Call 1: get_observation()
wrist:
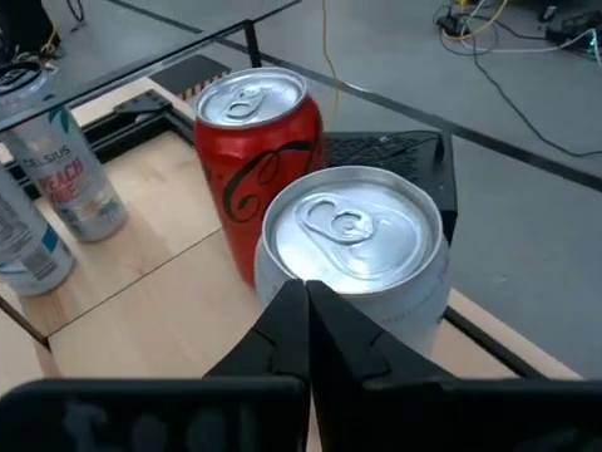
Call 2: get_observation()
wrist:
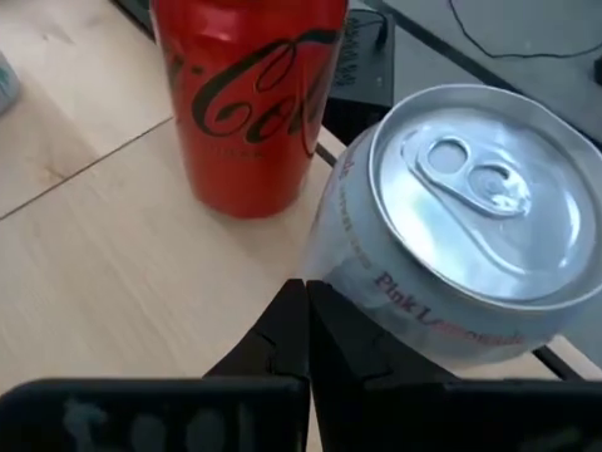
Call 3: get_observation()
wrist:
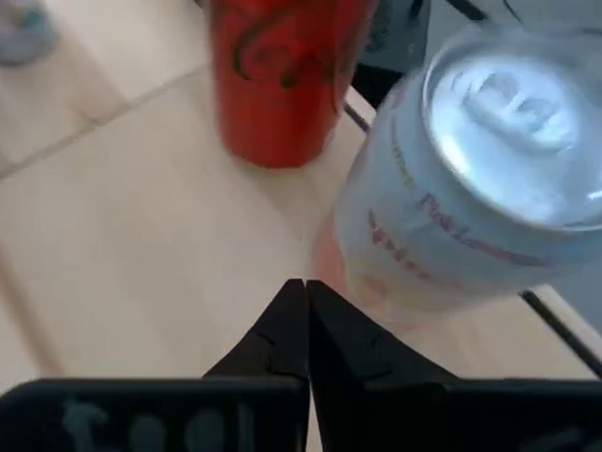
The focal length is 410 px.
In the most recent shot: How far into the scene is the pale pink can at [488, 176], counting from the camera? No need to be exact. The camera depth at the pale pink can at [488, 176] is 0.1m.
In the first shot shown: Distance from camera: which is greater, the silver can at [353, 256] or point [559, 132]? Checking the silver can at [353, 256] against point [559, 132], the farther from the camera turns out to be point [559, 132].
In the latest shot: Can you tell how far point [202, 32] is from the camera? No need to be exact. The range from the camera to point [202, 32] is 0.3m.
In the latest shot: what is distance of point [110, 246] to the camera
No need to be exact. As far as I can tell, point [110, 246] is 0.2m from the camera.
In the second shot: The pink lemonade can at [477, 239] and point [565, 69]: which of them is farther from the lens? Of the pink lemonade can at [477, 239] and point [565, 69], the more remote from the camera is point [565, 69].
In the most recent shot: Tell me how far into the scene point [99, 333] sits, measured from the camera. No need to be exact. Point [99, 333] sits 0.2m from the camera.
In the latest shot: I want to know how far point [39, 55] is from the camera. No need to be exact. The distance between the lens and point [39, 55] is 0.3m.
